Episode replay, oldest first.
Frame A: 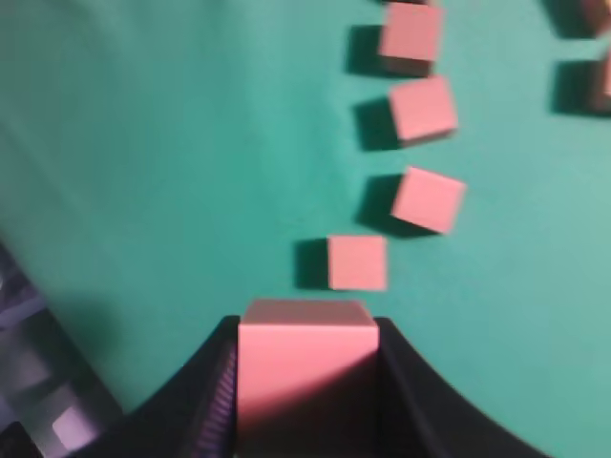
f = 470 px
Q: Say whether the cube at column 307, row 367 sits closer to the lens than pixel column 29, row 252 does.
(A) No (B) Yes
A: (B)
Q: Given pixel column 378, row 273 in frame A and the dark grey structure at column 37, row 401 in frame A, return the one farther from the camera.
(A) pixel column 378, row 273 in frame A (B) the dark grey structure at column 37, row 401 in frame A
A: (B)
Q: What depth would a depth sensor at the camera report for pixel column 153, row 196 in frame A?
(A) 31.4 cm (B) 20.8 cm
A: (A)
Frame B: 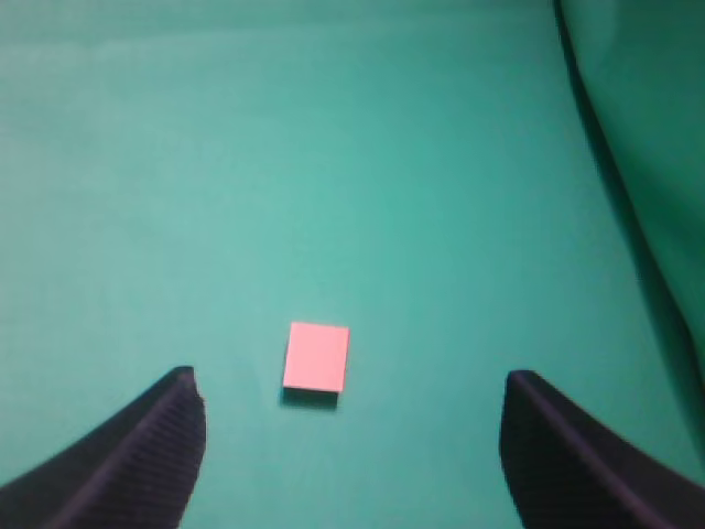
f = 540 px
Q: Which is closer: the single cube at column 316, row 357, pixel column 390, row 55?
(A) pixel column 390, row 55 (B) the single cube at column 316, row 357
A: (B)
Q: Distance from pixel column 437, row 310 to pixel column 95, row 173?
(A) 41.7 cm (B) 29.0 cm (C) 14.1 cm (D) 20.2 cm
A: (D)
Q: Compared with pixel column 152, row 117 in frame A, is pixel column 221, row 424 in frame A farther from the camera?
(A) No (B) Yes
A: (A)
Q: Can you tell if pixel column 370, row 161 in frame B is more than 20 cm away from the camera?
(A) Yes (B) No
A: (A)
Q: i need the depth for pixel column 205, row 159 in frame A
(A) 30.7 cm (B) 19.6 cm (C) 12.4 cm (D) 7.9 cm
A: (A)
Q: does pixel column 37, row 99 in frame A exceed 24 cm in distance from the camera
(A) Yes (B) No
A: (A)
